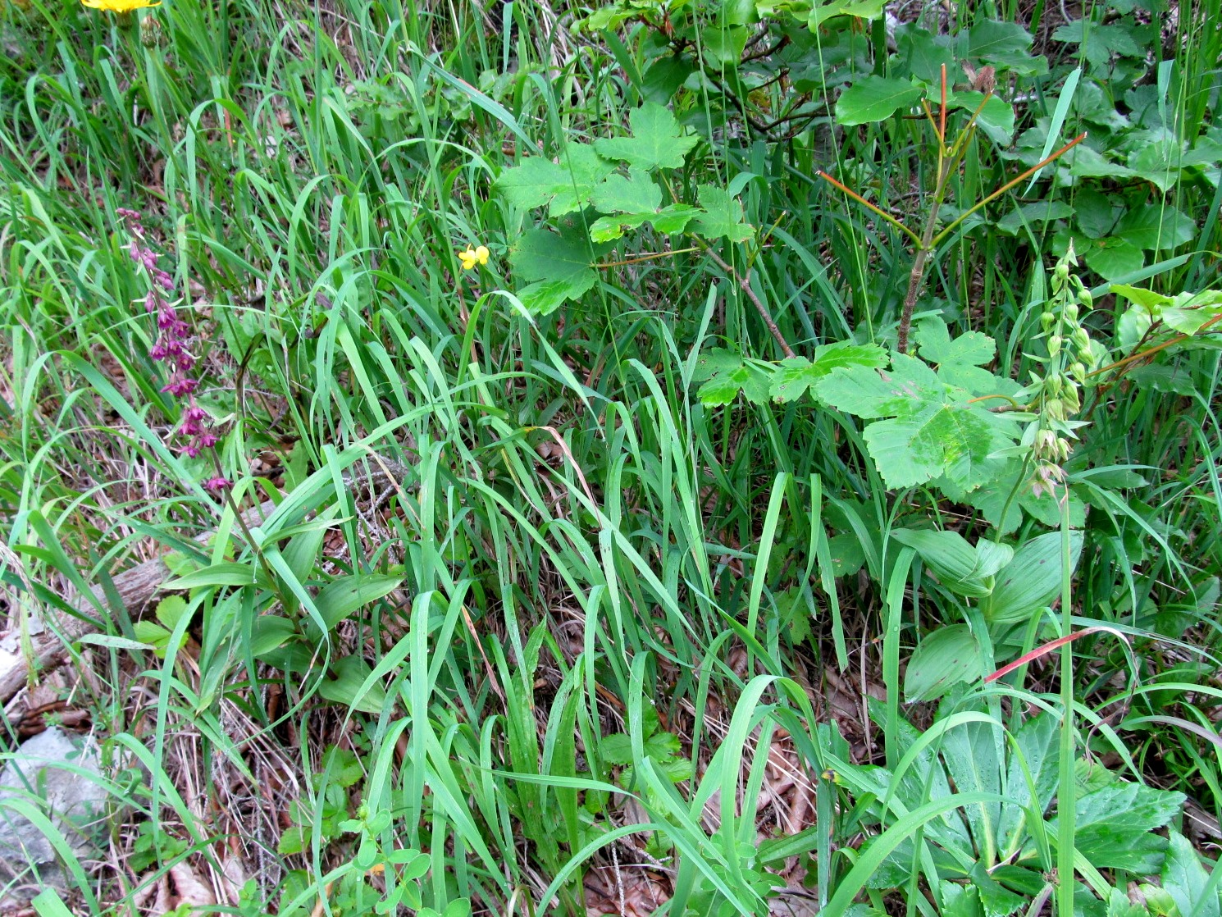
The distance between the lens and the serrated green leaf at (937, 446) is 471mm.
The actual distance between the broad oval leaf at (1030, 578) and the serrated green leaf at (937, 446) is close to 127mm.
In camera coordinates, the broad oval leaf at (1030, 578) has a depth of 538mm.
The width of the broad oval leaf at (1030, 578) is 32mm.
